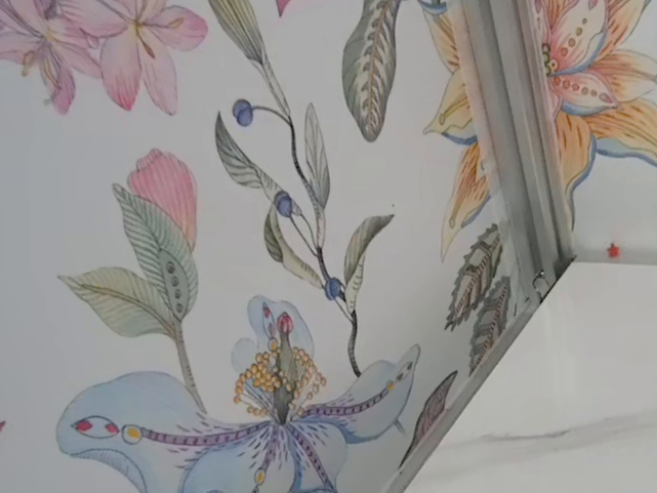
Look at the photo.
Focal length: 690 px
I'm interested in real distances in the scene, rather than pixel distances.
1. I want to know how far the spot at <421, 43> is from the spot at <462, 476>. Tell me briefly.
About 26.8 centimeters, straight-line.
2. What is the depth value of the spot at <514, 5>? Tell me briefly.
Roughly 49.2 centimeters.
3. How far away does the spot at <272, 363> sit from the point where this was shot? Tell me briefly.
Looks like 39.7 centimeters.
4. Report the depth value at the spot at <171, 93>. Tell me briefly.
Approximately 35.4 centimeters.
